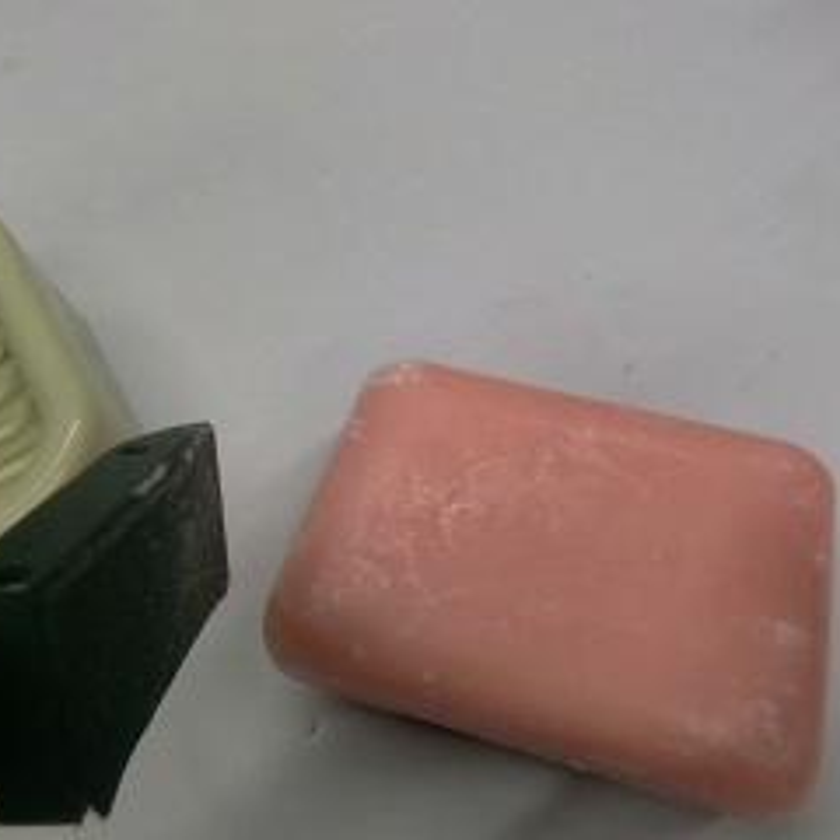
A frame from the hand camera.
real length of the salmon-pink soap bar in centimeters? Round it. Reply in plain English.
In the real world, the longest dimension of the salmon-pink soap bar is about 7 centimetres.
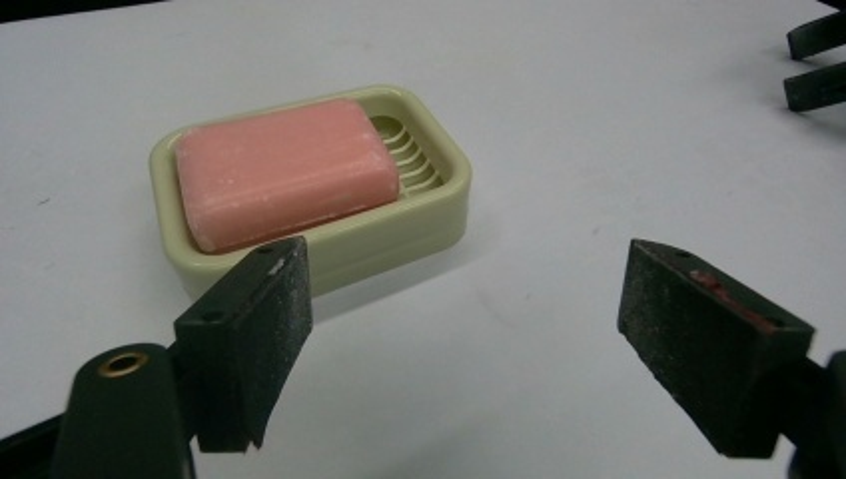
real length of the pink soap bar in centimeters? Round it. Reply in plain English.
In the real world, the longest dimension of the pink soap bar is about 7 centimetres.
